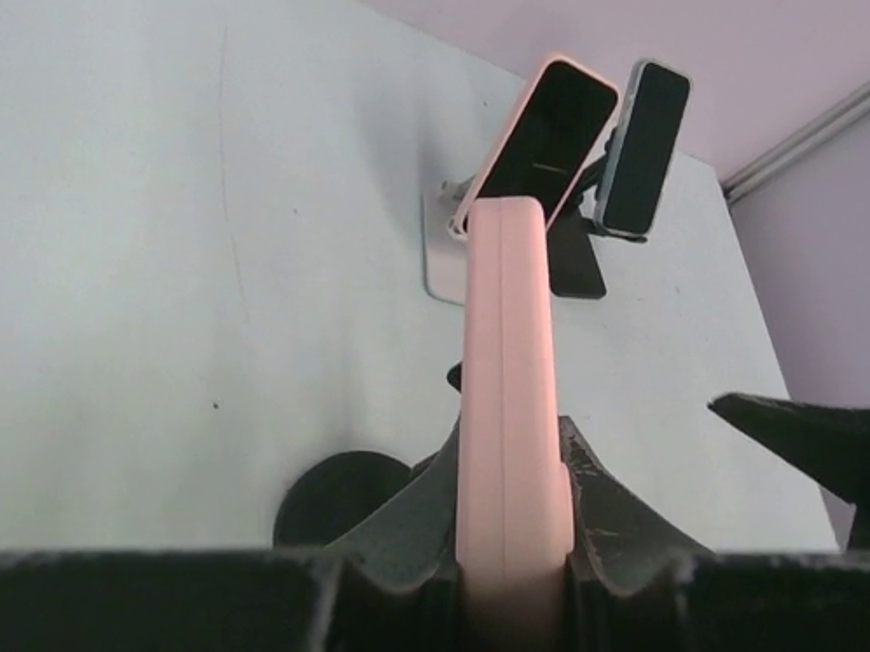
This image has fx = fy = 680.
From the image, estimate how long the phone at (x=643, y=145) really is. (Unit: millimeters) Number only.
149
